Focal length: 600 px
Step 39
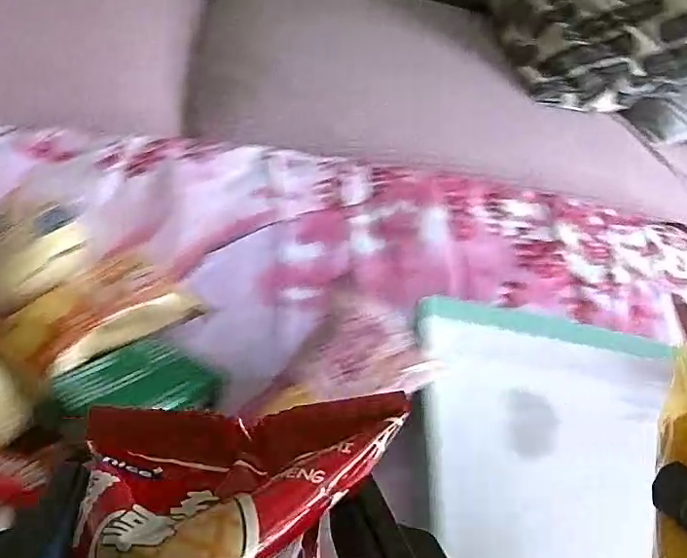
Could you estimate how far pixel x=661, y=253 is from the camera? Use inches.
19.1 inches

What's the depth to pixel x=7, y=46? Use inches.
20.3 inches

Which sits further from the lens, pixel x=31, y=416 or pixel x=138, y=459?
pixel x=31, y=416

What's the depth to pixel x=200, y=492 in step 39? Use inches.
4.0 inches

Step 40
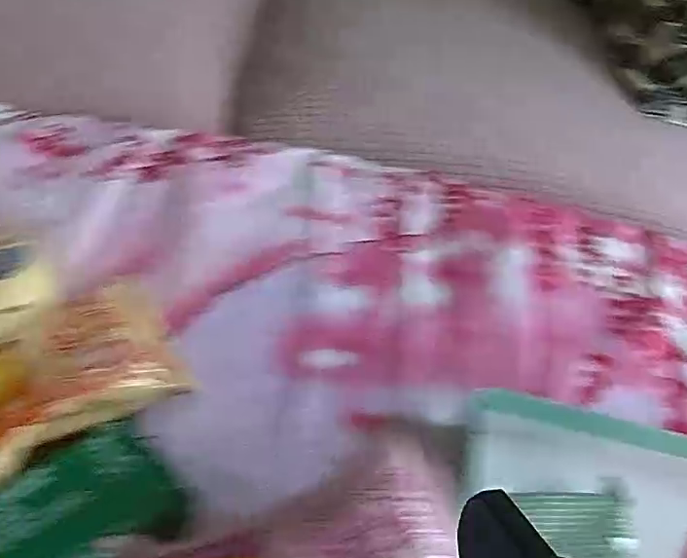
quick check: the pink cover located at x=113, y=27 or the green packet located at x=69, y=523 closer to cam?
the green packet

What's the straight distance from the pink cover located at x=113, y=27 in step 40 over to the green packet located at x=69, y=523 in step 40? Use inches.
17.6 inches

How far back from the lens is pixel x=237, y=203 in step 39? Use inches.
14.7 inches

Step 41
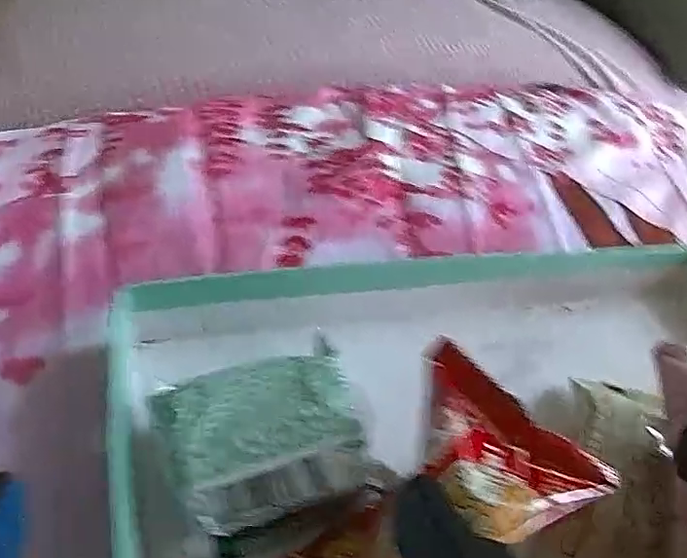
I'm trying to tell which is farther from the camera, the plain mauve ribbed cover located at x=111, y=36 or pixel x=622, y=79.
pixel x=622, y=79

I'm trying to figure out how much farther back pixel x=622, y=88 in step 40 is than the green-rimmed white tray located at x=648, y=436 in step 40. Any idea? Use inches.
11.2 inches

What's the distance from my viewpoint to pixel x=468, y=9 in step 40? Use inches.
23.7 inches

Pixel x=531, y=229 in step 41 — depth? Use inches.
12.1 inches

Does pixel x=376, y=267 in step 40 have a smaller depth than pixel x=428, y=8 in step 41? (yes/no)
yes

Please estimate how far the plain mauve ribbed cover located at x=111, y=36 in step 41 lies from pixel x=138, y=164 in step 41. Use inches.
7.4 inches

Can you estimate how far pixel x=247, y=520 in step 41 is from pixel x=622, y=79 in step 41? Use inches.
22.5 inches

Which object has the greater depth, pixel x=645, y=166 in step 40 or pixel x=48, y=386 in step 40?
pixel x=645, y=166 in step 40

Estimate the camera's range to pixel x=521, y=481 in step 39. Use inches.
10.8 inches

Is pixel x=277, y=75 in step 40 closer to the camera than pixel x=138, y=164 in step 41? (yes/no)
no

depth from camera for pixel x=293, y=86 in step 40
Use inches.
17.6 inches

